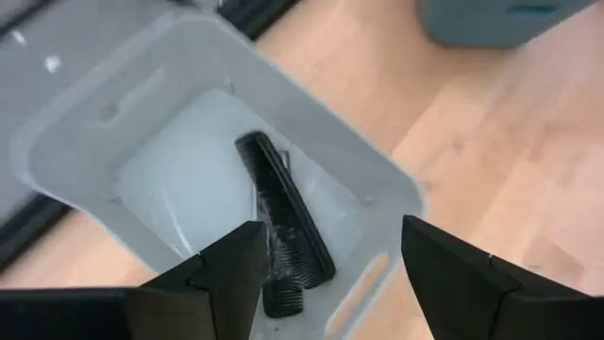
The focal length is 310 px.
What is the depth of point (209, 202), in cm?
23.6
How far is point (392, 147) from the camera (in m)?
0.26
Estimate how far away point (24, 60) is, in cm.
25.1
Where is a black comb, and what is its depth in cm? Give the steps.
Position in the image: (284, 207)
Edges: (247, 134), (322, 282)
Size in the image = sqrt((322 - 247)^2 + (282 - 134)^2) = 166 px
Actual size: about 12.5 cm
Distance = focal length * actual size / size in the image = 310 * 12.5 / 166 = 23.3 cm
